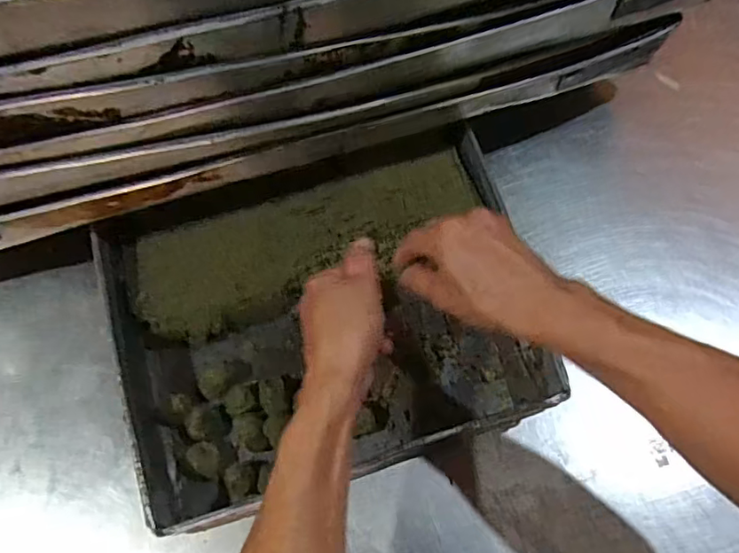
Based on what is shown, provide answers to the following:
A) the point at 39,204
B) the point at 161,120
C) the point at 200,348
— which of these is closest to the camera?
the point at 161,120

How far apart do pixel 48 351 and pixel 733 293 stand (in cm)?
66.7

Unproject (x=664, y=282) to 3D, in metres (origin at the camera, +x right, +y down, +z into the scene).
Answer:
(0.292, 0.006, 0.562)

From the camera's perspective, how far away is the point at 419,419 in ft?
1.711

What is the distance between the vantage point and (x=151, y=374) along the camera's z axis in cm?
54.8

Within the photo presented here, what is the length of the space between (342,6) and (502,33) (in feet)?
0.485

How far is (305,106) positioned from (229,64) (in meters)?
0.084

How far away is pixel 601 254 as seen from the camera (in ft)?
1.923

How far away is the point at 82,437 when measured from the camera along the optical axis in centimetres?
52.8

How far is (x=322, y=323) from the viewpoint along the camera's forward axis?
0.402 meters

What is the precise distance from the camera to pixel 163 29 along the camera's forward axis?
0.374m

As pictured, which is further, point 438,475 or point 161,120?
point 438,475

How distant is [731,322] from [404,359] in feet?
1.027

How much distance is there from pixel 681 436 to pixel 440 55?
33.3 cm

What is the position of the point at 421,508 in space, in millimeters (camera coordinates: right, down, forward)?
(45, 199, 493)

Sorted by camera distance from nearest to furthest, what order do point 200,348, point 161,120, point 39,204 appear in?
point 161,120 → point 39,204 → point 200,348

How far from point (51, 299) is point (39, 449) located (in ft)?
0.486

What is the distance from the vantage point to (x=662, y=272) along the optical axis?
0.566 meters

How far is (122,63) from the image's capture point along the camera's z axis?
380mm

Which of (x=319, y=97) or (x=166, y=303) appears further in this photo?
(x=166, y=303)

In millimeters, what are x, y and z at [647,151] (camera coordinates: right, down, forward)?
(319, -144, 651)

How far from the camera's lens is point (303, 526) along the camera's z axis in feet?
1.099

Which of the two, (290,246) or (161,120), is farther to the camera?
(290,246)
